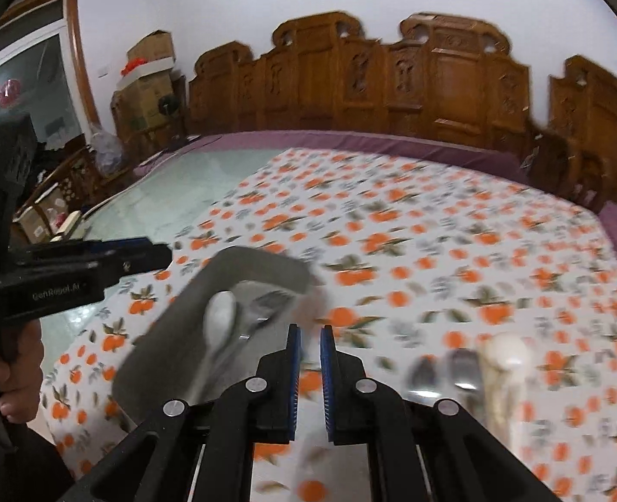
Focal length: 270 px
Is the spot at pixel (135, 209) out past 10 inches from the camera? (Y/N)
Y.
Please compare the spot at pixel (306, 90) and the spot at pixel (328, 332) and say which is nearer to the camera.
The spot at pixel (328, 332).
Estimate the distance that separates the spot at pixel (165, 377) and the spot at pixel (328, 332). No need to be exact.
8 inches.
How far into the scene is the spot at pixel (438, 259), counting from the camera? No need to be exact.
12 inches.
